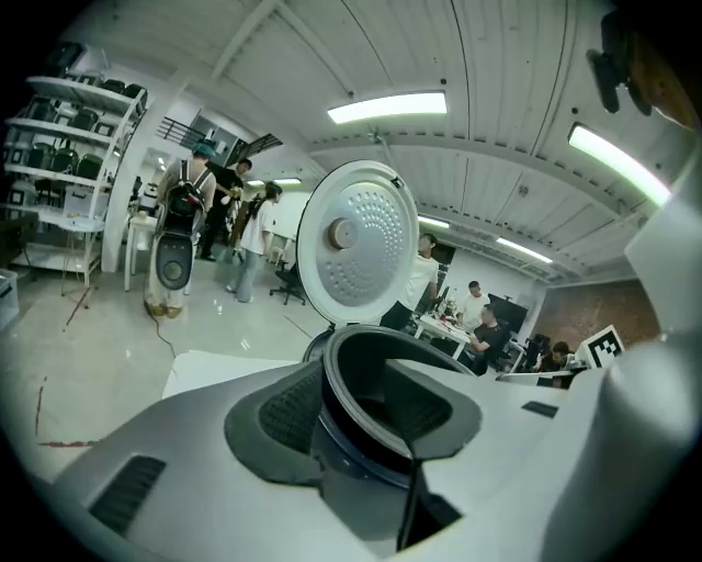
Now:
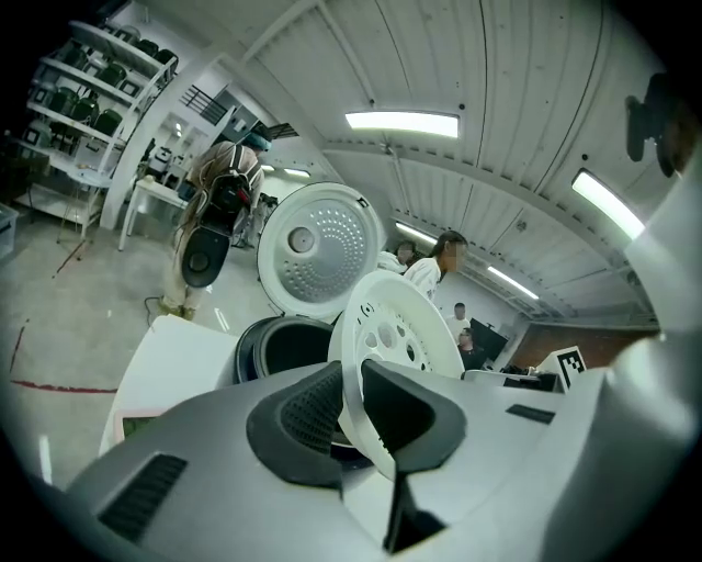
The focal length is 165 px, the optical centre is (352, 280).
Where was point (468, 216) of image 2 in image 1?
[469, 191]
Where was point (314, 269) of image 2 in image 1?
[358, 266]
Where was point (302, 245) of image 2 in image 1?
[346, 239]
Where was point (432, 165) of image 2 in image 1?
[424, 145]
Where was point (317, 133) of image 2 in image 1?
[301, 137]
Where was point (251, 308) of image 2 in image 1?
[268, 323]
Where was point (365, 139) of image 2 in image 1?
[351, 133]
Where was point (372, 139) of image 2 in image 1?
[357, 132]
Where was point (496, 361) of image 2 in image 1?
[519, 333]
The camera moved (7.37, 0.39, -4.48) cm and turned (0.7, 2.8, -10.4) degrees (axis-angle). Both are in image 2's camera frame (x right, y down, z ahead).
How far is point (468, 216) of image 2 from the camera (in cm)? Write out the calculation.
Same point in image 1: (469, 191)
Lens distortion: too large to triangulate
Depth: about 241.9 cm
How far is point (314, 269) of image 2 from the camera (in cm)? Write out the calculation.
Same point in image 1: (358, 266)
Lens distortion: small
Without the rotation = (358, 266) rotated by (-0.7, -2.8, 10.4) degrees = (352, 269)
Shift in x = 352 - 314 = 38 px
Pixels from centre = 352 - 352 = 0 px
Depth = (focal length * move right - pixels from centre * move ahead) / shift = (165 * 7.37 - 0 * (-4.48)) / 38 = (1216.05 - 0) / 38 = 1216.05 / 38 = 32.0 cm
